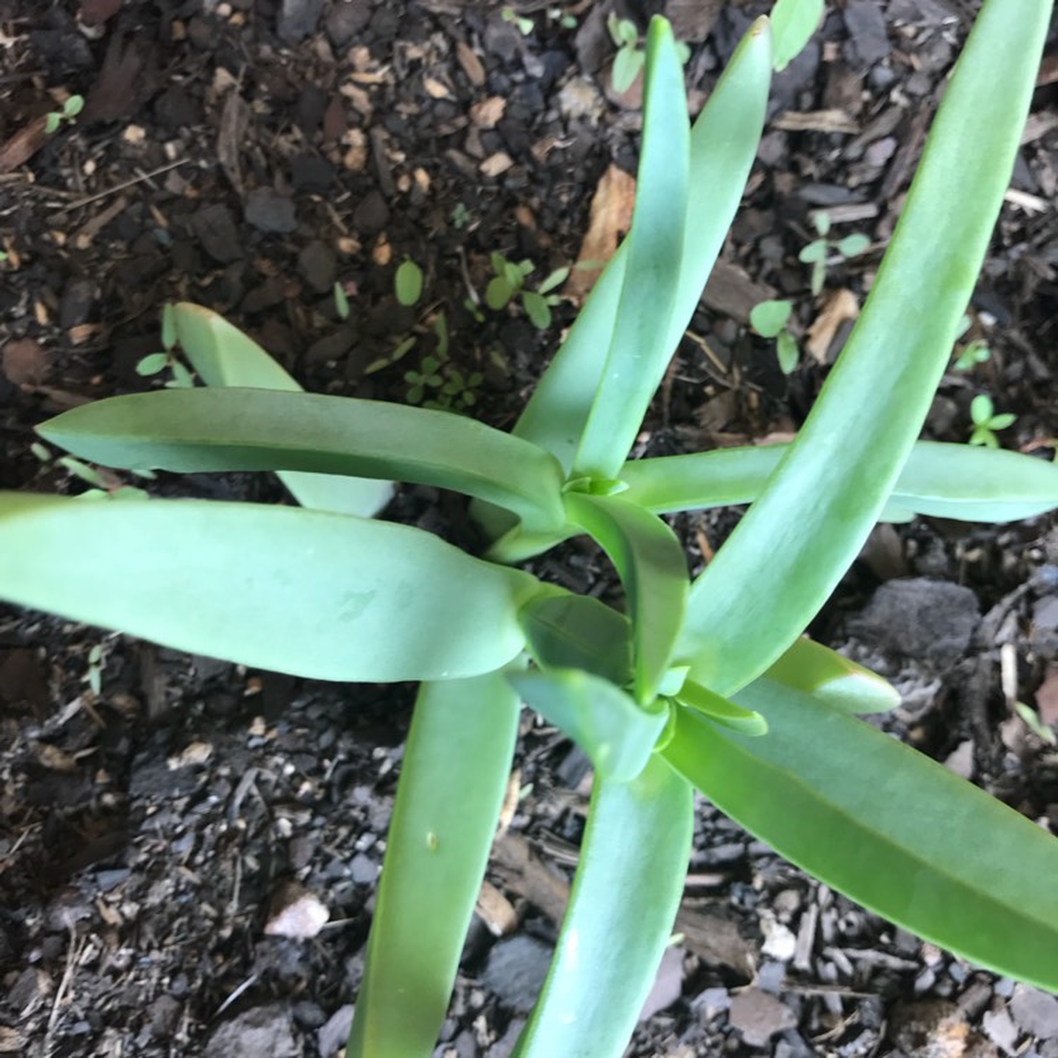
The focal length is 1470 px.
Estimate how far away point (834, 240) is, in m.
0.371
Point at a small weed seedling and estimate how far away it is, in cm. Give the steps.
Position in the image: (442, 378)
Edge pixels: (438, 315), (449, 411)
Size in the image = √((449 − 438)² + (411 − 315)²) = 97 px
True size ≈ 2.3 cm
Depth = focal length × true size ÷ size in the image = 1470 × 2.3 ÷ 97 = 34.9 cm
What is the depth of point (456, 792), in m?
0.287
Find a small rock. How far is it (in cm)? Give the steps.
Position in the image: (517, 972)
Edge pixels: (508, 1007), (526, 937)
Size in the image = √((526 − 508)² + (1007 − 937)²) = 72 px
True size ≈ 1.6 cm
Depth = focal length × true size ÷ size in the image = 1470 × 1.6 ÷ 72 = 32.7 cm
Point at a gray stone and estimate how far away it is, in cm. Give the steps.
Position in the image: (920, 619)
Edge pixels: (851, 619), (978, 621)
Size in the image = √((978 − 851)² + (621 − 619)²) = 127 px
True size ≈ 3.0 cm
Depth = focal length × true size ÷ size in the image = 1470 × 3.0 ÷ 127 = 34.7 cm
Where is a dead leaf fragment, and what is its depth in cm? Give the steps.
Position in the image: (603, 230)
Edge pixels: (574, 302), (624, 171)
Size in the image = √((624 − 574)² + (302 − 171)²) = 140 px
True size ≈ 3.4 cm
Depth = focal length × true size ÷ size in the image = 1470 × 3.4 ÷ 140 = 35.7 cm
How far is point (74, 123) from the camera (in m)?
0.356
